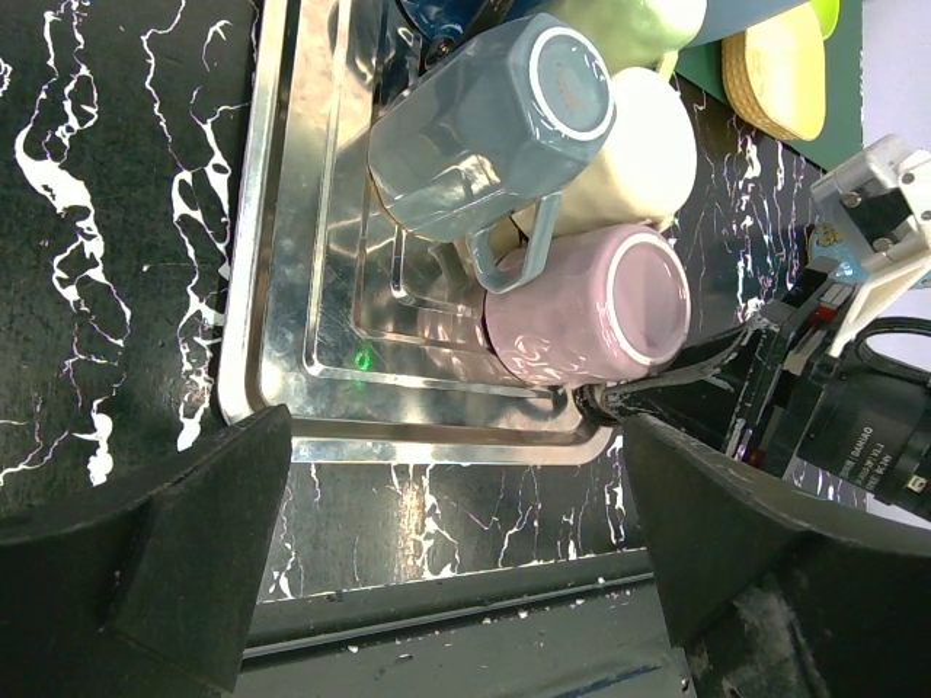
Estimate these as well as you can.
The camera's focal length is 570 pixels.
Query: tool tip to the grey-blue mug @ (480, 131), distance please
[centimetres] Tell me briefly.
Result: From the end effector fingertips to the grey-blue mug @ (480, 131) it is 14.1 cm.
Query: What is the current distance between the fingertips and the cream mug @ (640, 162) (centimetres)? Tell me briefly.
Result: Measured at the fingertips, my distance to the cream mug @ (640, 162) is 21.4 cm.
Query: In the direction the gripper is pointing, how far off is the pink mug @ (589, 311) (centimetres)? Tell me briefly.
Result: The approach-axis offset between the TCP and the pink mug @ (589, 311) is 11.6 cm.
